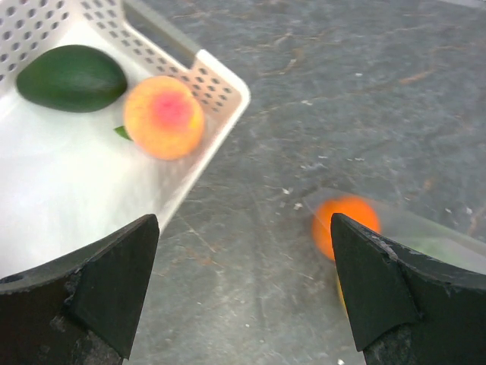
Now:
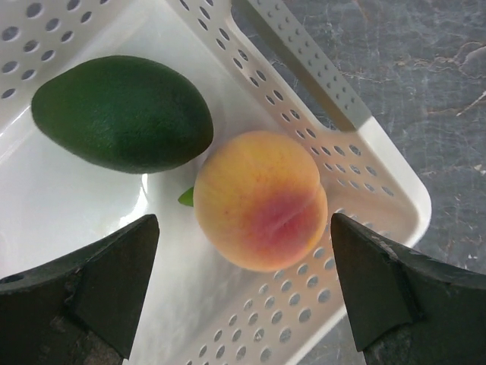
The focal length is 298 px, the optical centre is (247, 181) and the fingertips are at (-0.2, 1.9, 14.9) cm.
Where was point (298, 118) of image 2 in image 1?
[165, 63]
